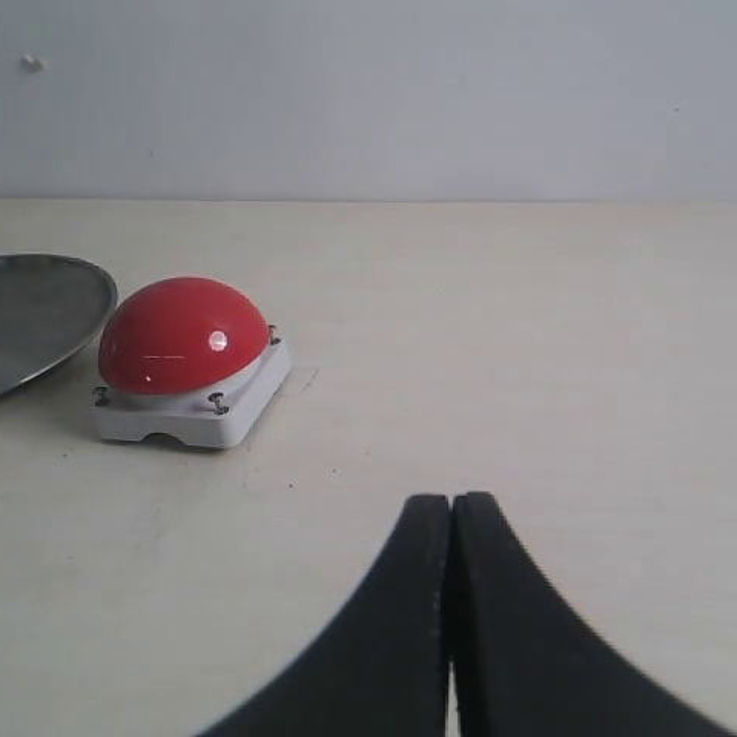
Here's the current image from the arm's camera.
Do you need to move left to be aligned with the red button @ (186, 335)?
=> yes
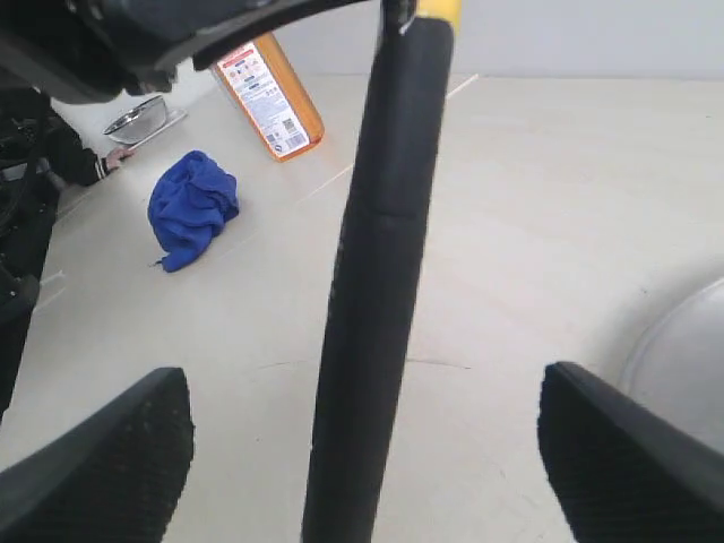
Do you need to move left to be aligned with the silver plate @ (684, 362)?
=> no
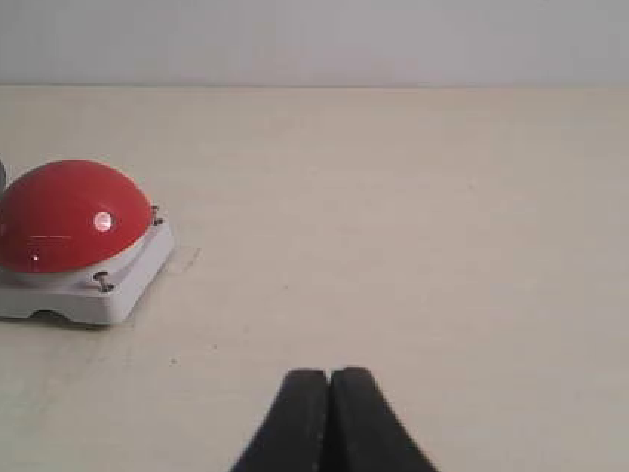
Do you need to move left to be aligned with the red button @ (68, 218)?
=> yes
